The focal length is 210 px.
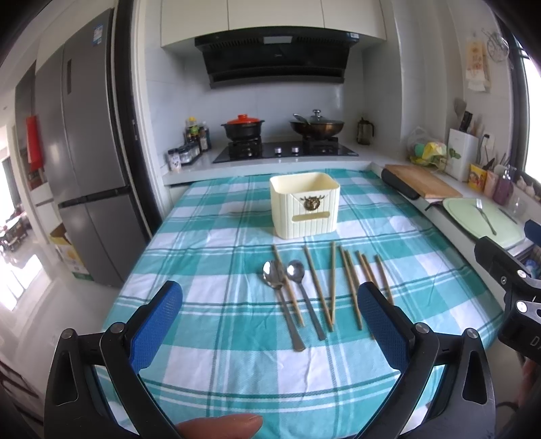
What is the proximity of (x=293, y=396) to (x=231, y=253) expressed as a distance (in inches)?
13.66

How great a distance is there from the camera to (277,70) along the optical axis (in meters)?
1.039

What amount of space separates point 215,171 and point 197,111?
683 millimetres

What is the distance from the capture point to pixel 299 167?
0.912 metres

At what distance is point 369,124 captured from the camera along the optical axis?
3.814 feet

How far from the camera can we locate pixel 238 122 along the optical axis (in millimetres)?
1022

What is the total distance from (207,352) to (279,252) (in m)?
0.276

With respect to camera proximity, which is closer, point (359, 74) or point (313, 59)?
point (313, 59)

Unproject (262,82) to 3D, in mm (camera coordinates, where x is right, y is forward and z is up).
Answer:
(-42, 1167, 939)

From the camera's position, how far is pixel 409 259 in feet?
1.347

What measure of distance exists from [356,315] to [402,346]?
0.968ft

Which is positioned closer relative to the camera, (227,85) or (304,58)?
(304,58)

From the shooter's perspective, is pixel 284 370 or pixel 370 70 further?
pixel 370 70

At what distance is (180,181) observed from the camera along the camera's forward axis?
0.927 m

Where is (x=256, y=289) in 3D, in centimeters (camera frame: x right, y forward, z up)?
(-2.5, 39.0, -12.7)

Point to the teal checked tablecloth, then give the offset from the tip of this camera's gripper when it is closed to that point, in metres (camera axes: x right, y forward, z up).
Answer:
[210,365], offset (-0.088, 0.123, -0.179)

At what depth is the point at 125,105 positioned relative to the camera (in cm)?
64.3

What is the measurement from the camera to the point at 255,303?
361mm
